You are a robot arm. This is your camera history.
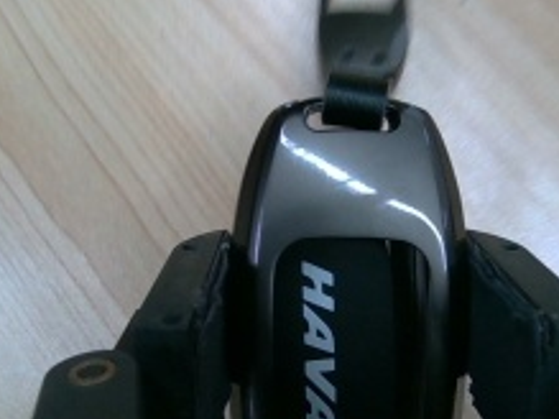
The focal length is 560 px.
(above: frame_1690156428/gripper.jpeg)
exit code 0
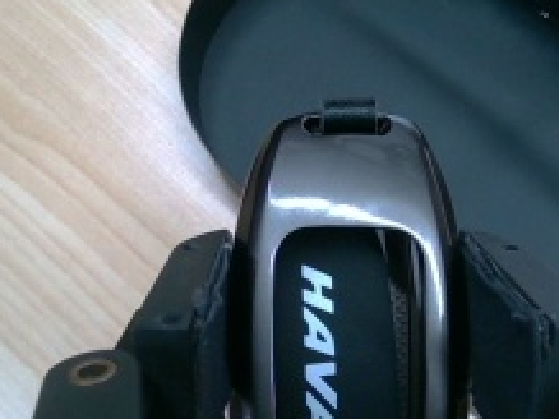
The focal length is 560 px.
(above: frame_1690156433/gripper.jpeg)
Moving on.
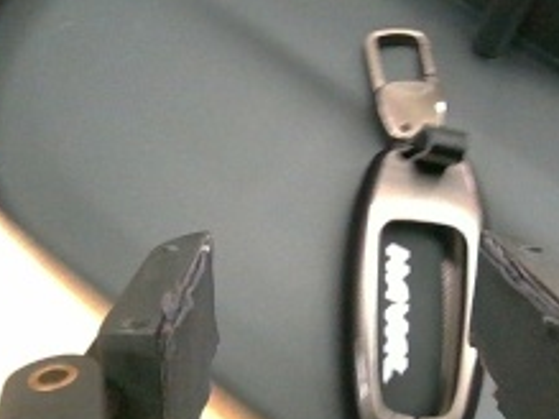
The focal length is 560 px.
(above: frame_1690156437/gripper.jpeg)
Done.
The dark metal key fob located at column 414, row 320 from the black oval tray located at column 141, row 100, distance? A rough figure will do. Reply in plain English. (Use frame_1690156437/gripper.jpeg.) ~0.11 metres
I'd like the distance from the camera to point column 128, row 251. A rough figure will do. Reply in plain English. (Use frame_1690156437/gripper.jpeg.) About 0.17 metres from the camera.
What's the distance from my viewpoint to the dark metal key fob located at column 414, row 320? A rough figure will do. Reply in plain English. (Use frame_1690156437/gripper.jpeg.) Maybe 0.15 metres.
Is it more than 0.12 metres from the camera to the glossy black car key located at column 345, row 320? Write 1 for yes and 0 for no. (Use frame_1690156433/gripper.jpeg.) 0
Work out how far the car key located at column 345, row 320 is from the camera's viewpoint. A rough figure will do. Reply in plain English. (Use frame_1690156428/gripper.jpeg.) The car key located at column 345, row 320 sits about 0.09 metres away.
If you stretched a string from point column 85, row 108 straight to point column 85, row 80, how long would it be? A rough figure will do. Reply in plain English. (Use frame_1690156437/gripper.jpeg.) About 0.01 metres, straight-line.
